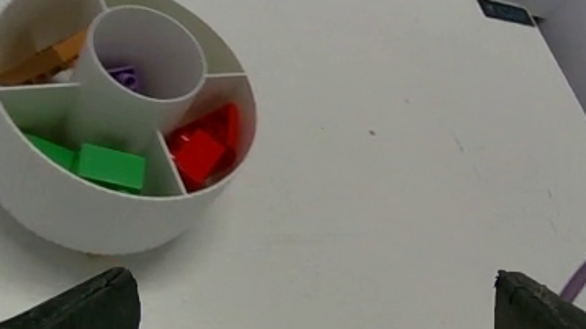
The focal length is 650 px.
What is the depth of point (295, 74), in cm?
56.7
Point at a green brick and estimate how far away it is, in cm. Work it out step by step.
Position in the image: (113, 169)
Endpoints: (75, 160), (144, 176)
Apparent span = sqrt((144 - 75)^2 + (176 - 160)^2) = 71 px
True span: about 3.3 cm
Distance = focal length * true span / apparent span = 650 * 3.3 / 71 = 30.2 cm
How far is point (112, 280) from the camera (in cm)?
13.5
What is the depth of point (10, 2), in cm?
33.1
